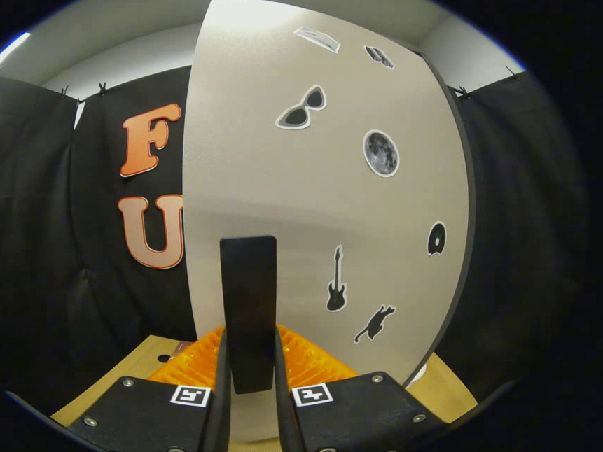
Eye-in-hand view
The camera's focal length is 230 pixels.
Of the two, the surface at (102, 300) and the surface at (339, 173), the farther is the surface at (102, 300).
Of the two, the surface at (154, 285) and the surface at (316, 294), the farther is the surface at (154, 285).
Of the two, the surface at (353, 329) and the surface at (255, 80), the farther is the surface at (353, 329).
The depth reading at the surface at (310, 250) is six inches.
